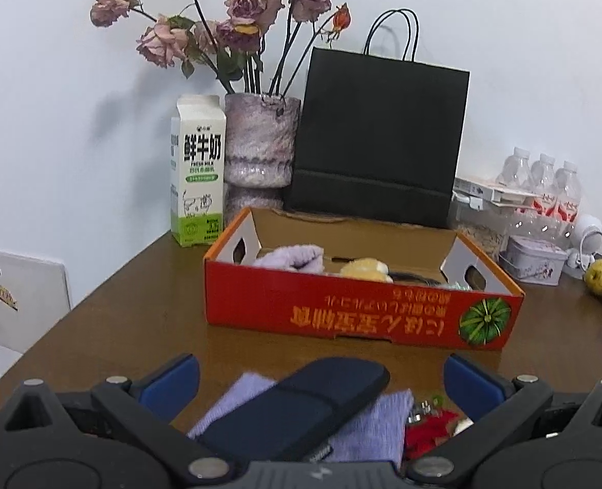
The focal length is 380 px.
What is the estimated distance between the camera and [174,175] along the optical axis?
1.867 ft

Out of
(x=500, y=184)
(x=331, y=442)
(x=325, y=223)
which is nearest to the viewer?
(x=331, y=442)

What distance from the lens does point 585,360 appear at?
356mm

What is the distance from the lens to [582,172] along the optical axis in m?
0.64

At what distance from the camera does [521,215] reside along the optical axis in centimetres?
63.7

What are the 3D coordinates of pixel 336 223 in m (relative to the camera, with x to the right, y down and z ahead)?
(0.053, -0.031, 0.570)

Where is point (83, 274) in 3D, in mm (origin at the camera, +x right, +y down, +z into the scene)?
(-530, 66, 828)

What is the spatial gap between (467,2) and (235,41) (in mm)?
451

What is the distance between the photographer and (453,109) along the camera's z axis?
1.750 feet

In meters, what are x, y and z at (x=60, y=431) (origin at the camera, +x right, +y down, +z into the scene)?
(-0.050, 0.037, 0.061)

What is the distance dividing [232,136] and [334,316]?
1.142 ft

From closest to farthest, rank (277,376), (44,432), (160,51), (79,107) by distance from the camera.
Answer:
(44,432)
(277,376)
(160,51)
(79,107)

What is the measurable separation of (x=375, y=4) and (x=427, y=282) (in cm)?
50.6

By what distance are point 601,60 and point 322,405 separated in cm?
86.4

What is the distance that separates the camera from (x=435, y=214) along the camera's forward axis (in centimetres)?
58.8

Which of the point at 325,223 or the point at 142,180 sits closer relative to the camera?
the point at 325,223

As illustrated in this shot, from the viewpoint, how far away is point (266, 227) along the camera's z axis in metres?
0.58

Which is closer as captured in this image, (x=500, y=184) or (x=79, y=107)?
(x=500, y=184)

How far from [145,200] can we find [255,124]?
0.33 m

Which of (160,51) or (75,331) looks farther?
(160,51)

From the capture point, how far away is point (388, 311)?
0.36 meters

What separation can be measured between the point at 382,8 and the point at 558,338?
619 millimetres

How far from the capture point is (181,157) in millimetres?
541
